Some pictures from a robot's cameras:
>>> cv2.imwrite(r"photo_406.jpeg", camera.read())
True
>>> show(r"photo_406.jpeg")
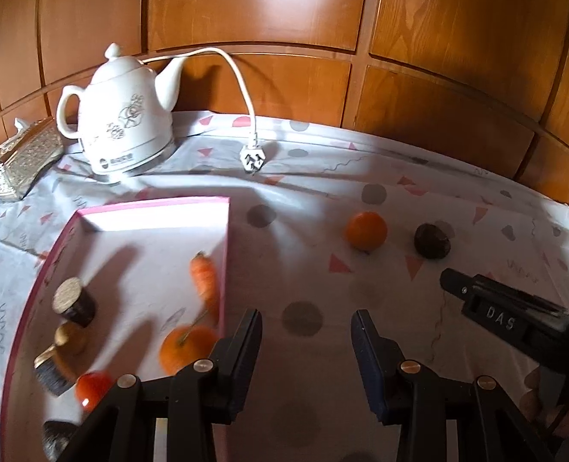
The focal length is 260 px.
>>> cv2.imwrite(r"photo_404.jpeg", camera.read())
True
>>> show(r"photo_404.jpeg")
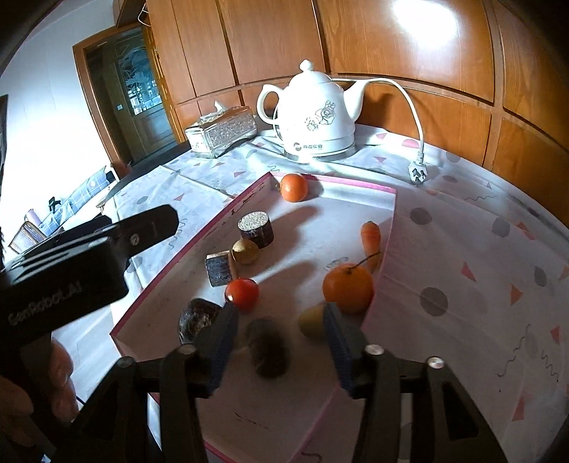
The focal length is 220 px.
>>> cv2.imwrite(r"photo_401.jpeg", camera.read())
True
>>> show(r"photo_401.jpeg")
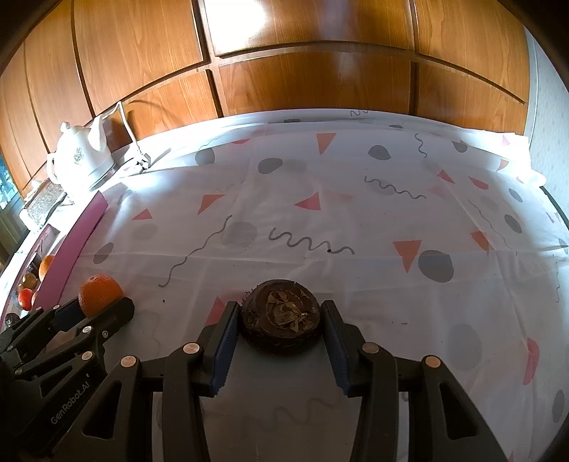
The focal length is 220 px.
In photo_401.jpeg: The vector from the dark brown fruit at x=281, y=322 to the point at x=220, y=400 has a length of 5cm.
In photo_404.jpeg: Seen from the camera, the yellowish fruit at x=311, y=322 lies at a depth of 15cm.
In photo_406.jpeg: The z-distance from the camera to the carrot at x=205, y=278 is 19cm.
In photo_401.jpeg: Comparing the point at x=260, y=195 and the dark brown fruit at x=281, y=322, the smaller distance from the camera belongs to the dark brown fruit at x=281, y=322.
